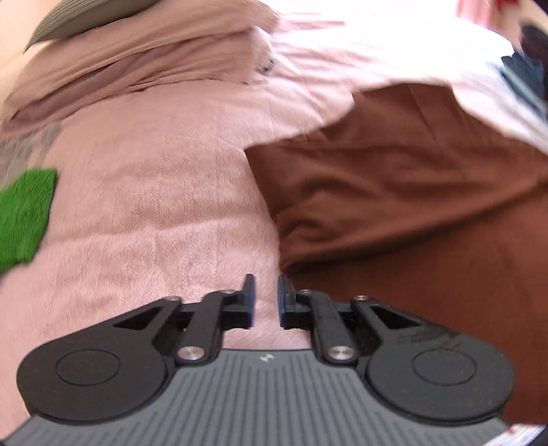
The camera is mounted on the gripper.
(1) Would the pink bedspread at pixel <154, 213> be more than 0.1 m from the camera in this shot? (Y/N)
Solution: Y
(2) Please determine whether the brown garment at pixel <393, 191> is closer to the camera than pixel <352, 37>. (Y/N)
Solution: Y
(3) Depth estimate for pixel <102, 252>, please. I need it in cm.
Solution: Its depth is about 24.0 cm.
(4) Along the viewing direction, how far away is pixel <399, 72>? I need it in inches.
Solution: The camera is 15.7 in from pixel <399, 72>.
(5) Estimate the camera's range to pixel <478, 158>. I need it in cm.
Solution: I'd say 25.3 cm.
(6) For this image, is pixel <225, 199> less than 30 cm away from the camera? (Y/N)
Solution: Y
